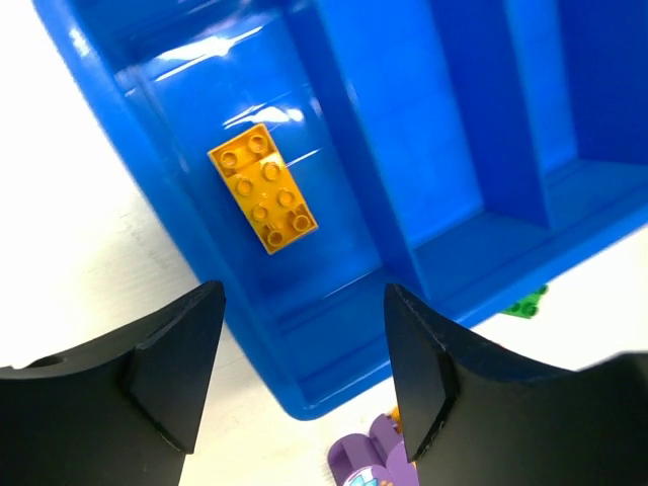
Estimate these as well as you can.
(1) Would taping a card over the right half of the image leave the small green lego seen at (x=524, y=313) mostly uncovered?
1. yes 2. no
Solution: 2.
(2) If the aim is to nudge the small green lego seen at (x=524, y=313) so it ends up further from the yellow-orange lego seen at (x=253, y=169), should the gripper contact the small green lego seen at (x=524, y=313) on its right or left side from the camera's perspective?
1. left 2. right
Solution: 1.
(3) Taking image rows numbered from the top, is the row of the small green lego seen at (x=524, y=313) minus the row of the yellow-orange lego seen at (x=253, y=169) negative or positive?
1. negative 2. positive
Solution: 2.
